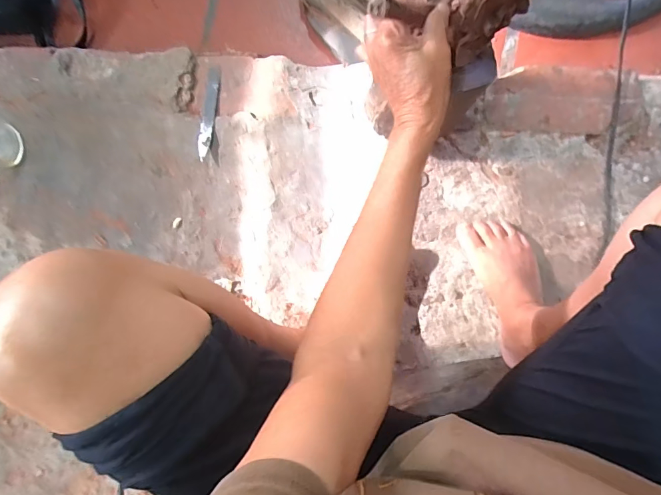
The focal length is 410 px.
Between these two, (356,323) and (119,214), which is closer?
(356,323)

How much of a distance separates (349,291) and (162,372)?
0.492 ft

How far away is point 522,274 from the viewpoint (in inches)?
21.54

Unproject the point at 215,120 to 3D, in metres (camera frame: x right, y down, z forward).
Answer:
(-0.172, -0.190, 0.620)

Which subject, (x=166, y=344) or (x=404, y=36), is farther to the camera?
(x=404, y=36)

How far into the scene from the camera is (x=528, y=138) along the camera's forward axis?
582 millimetres

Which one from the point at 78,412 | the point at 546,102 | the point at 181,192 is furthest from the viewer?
the point at 181,192

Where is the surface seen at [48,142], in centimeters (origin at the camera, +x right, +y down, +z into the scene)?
(-44.5, -16.6, 65.4)

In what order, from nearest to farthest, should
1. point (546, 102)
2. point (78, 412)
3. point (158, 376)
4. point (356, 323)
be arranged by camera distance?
point (78, 412), point (158, 376), point (356, 323), point (546, 102)

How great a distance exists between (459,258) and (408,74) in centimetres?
31.6

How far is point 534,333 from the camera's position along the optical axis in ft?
1.631

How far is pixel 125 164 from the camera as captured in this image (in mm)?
640

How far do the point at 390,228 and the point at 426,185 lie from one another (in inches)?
10.71

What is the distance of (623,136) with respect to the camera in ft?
1.845

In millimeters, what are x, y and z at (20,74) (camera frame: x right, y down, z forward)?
(-478, -267, 638)

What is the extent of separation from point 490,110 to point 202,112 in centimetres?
42.2

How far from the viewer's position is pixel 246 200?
635 mm

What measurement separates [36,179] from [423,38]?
62.4 centimetres

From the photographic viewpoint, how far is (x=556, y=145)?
0.577m

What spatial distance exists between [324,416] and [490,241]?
0.399 m

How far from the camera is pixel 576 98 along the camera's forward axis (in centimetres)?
56.8

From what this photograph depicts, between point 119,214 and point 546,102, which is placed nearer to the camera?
point 546,102

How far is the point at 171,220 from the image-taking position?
2.111 ft
